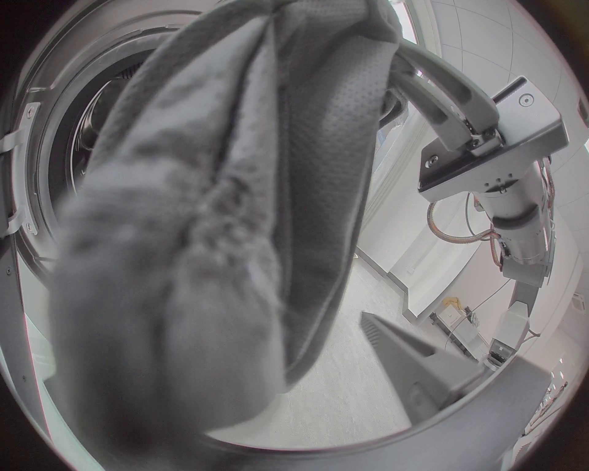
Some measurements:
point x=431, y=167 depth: 0.09 m.
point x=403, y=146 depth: 1.45 m.
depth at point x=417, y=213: 1.81 m.
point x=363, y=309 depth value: 1.07 m.
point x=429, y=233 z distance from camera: 1.85 m.
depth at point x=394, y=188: 1.99 m.
